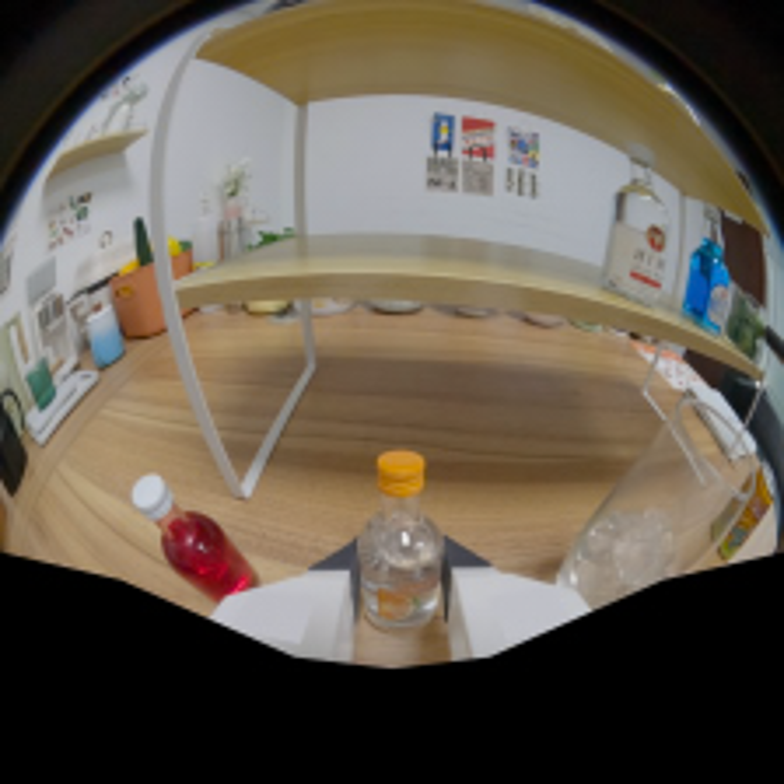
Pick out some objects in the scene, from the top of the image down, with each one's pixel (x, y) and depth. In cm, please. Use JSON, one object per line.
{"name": "flower vase", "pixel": [232, 208], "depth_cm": 101.3}
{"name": "red liquid bottle", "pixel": [194, 544], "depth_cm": 10.2}

